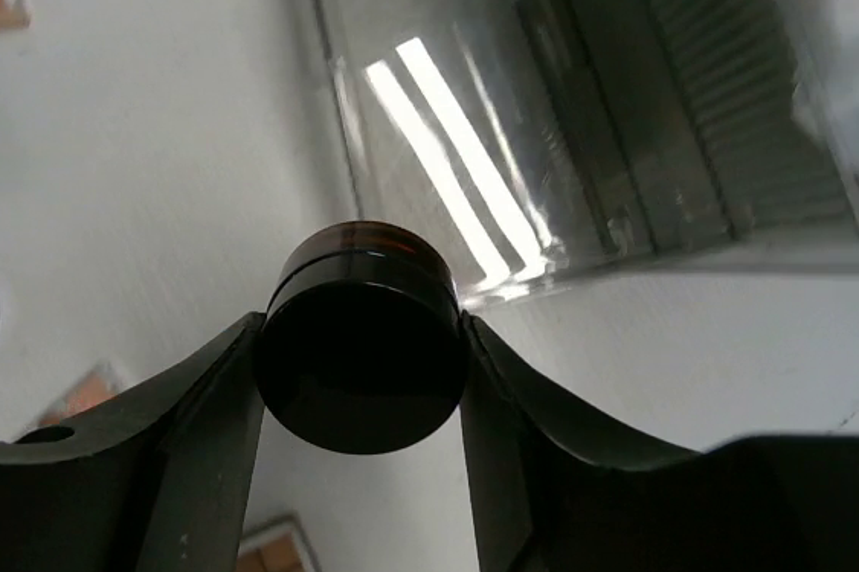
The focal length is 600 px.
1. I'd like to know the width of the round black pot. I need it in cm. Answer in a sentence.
To fit around the round black pot, the fingers should spread 4.3 cm.
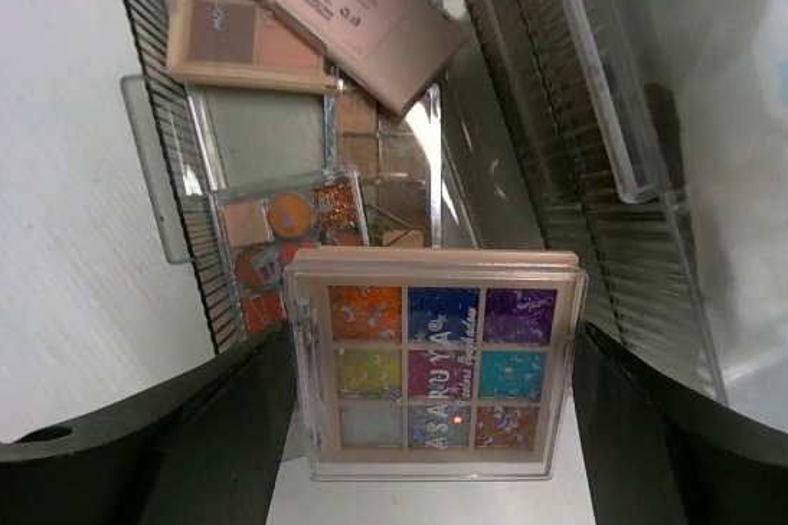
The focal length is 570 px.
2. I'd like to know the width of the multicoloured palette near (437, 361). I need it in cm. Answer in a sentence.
To fit around the multicoloured palette near (437, 361), the fingers should spread 6.8 cm.
